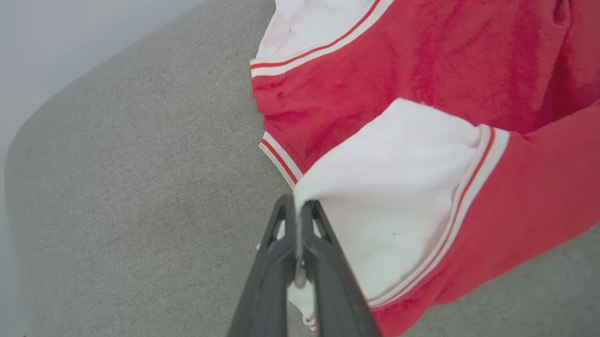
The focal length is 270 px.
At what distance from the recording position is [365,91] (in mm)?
218

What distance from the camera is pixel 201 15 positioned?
0.964 feet

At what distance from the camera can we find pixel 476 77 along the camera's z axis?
206 mm

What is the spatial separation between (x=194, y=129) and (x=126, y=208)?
0.336ft

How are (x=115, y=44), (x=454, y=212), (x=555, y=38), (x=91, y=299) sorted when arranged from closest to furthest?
(x=454, y=212) → (x=555, y=38) → (x=91, y=299) → (x=115, y=44)

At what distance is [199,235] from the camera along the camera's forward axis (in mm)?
243

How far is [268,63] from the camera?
0.788 feet

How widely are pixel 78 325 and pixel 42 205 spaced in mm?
139

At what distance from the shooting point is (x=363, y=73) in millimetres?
220

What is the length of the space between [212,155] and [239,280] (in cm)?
11.2

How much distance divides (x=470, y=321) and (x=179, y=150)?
28.2cm

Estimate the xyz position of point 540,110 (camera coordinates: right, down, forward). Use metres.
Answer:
(0.174, -0.042, 0.191)

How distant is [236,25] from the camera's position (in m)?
0.278

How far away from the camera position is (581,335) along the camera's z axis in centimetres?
19.0

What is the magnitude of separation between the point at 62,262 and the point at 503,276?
40.1 centimetres

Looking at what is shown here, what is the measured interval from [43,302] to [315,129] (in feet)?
1.092

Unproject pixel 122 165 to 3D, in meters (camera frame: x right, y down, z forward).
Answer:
(-0.181, -0.003, 0.278)

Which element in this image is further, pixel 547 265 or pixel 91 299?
pixel 91 299

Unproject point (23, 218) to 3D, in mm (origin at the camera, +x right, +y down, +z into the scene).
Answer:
(-317, 57, 303)

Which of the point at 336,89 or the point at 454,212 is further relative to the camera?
the point at 336,89

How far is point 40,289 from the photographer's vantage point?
0.918 ft

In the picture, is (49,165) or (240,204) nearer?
(240,204)

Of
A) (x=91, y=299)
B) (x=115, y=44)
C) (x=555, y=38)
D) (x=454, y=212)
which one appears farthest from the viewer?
(x=115, y=44)
